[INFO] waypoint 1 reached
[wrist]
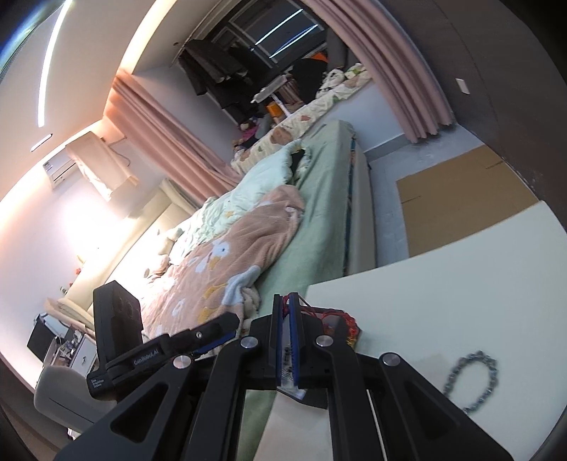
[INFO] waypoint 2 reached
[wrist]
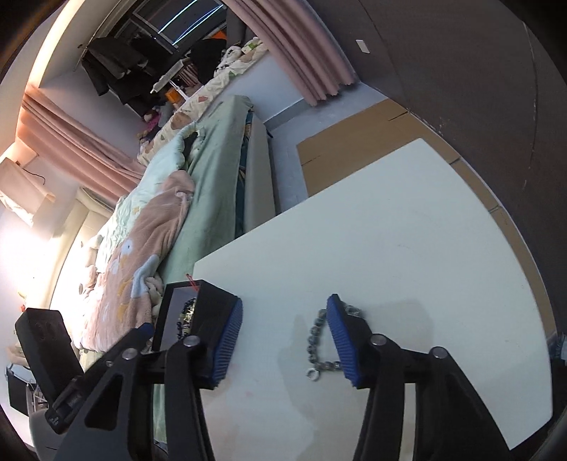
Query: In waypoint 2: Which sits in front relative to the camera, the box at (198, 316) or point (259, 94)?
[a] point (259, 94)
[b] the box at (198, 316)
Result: [b] the box at (198, 316)
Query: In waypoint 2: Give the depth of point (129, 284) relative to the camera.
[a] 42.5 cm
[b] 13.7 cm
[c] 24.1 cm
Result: [a] 42.5 cm
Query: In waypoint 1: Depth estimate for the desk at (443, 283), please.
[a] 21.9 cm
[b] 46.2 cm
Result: [a] 21.9 cm
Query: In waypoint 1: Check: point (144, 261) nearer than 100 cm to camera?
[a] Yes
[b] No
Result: [b] No
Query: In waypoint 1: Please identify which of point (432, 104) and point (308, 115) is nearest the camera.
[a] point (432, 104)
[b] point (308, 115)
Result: [a] point (432, 104)
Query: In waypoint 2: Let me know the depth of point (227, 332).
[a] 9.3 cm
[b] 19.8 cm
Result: [a] 9.3 cm
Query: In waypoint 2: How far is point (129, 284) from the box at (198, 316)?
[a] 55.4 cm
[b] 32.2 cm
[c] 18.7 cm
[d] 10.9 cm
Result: [b] 32.2 cm
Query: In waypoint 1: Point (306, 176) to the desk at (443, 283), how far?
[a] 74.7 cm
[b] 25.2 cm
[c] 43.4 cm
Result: [a] 74.7 cm
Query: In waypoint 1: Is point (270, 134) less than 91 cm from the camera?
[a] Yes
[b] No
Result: [b] No
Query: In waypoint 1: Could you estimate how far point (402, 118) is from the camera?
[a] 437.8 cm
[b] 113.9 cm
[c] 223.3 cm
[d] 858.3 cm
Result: [b] 113.9 cm
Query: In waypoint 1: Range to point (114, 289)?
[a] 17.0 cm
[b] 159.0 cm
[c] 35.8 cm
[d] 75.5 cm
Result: [a] 17.0 cm
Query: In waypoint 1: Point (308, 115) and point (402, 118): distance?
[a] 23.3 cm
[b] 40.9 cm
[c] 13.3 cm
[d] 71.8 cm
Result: [d] 71.8 cm
